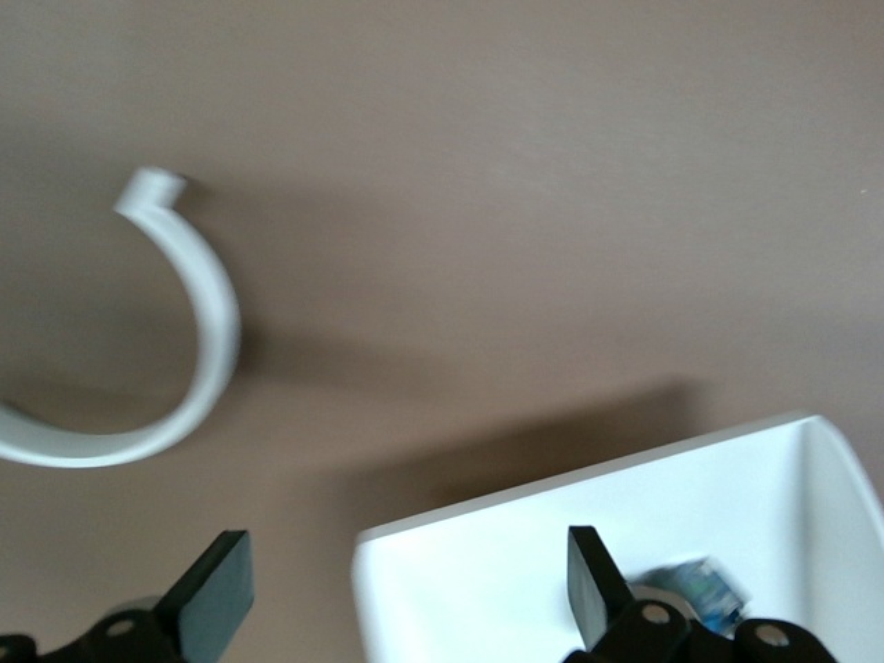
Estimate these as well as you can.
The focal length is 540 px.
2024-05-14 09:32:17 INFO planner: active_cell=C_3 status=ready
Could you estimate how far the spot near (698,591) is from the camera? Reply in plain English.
That's 304 mm.
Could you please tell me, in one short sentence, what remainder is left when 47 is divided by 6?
The remainder is 5.
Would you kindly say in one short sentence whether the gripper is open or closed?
The gripper is open, with its two fingers spread apart.
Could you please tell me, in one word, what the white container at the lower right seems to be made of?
Plastic
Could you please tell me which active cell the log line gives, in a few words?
Cell C_3
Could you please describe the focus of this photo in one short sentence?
The photo is rather blurry and looks out of focus.
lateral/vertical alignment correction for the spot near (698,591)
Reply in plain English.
154 mm right and 95 mm down, roughly.
